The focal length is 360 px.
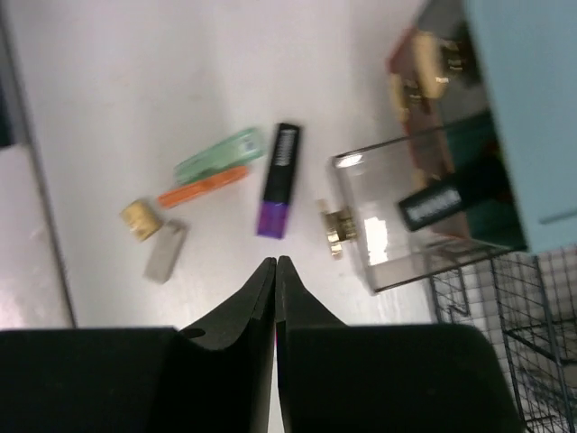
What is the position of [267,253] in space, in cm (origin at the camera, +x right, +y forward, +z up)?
(-2.2, 33.7, -3.3)

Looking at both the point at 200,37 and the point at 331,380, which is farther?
the point at 200,37

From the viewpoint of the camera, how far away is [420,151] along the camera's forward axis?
0.302 metres

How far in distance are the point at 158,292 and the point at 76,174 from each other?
0.451 feet

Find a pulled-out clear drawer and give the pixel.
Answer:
(393, 180)

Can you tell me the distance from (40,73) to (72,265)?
0.608 feet

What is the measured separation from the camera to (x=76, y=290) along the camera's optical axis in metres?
0.343

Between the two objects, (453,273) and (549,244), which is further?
(453,273)

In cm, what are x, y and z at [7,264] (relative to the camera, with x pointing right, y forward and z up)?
(-27.4, 34.1, -4.4)

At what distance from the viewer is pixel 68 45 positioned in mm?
332

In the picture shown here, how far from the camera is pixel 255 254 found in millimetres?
337

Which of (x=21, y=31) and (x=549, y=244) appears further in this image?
(x=21, y=31)

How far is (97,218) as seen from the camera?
339mm

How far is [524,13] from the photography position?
0.592ft

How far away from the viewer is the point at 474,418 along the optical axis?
0.029 m

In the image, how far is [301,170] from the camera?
0.332m

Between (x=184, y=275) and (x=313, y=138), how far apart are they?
178mm

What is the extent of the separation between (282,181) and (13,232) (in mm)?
265
